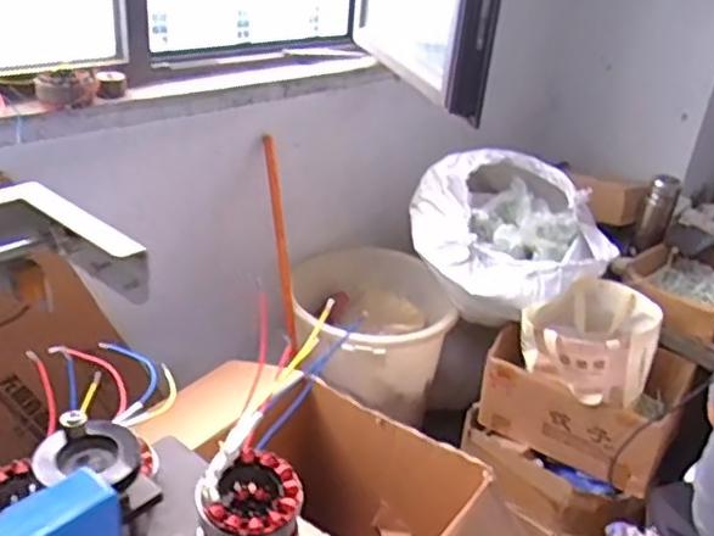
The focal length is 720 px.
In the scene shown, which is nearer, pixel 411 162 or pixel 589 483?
pixel 589 483

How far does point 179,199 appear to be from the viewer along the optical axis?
1.44 meters

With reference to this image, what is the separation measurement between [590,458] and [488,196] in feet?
1.94

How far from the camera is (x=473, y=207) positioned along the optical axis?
1.58 meters

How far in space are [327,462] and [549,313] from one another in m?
0.52

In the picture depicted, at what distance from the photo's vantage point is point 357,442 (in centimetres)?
128.2

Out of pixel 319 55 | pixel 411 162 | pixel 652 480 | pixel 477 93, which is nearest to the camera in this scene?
pixel 477 93

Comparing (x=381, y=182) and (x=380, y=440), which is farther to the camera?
(x=381, y=182)

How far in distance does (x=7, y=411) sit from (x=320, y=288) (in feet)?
2.35

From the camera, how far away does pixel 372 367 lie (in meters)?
1.51

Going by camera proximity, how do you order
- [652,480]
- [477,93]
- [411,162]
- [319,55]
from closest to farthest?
[477,93] → [652,480] → [319,55] → [411,162]

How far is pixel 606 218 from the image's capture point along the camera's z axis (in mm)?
1785

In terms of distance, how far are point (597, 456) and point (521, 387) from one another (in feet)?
0.64

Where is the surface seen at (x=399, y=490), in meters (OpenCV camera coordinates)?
(0.075, 0.392, 1.266)

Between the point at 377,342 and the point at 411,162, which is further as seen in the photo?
the point at 411,162

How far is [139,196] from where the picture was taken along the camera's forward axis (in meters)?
1.38

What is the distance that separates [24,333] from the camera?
1.32m

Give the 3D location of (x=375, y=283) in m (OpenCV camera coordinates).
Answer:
(0.045, 0.037, 1.756)

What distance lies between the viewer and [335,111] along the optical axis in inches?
63.45

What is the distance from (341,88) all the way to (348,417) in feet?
2.42

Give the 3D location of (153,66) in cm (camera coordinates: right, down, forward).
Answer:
(-39.0, -38.7, 138.9)

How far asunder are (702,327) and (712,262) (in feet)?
0.90

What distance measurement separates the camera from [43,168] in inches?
47.89
